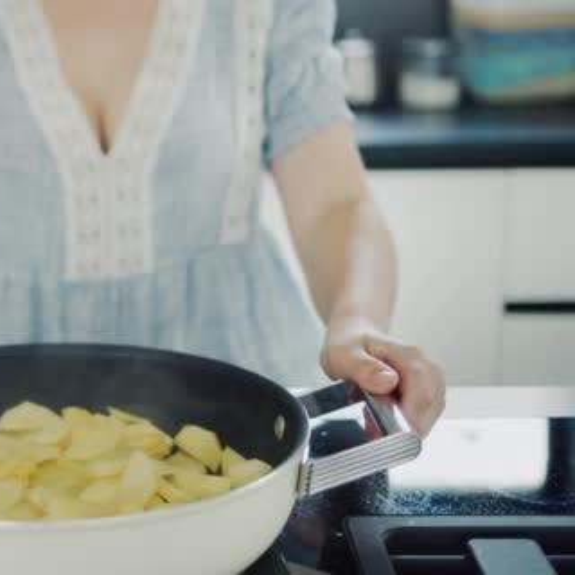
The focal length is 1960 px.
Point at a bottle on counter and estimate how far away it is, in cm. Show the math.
Pixel: (358, 69)
Edges: (353, 29), (365, 106)
Apparent size = √((365 − 353)² + (106 − 29)²) = 78 px
Physical size ≈ 10.5 cm
Distance from the camera = focal length × physical size / apparent size = 1960 × 10.5 / 78 = 263.8 cm
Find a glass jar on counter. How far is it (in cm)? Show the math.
Pixel: (430, 74)
Edges: (423, 38), (435, 110)
Apparent size = √((435 − 423)² + (110 − 38)²) = 73 px
Physical size ≈ 9.7 cm
Distance from the camera = focal length × physical size / apparent size = 1960 × 9.7 / 73 = 260.4 cm
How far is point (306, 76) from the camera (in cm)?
160.6
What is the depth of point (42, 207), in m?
1.605
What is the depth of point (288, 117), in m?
1.619
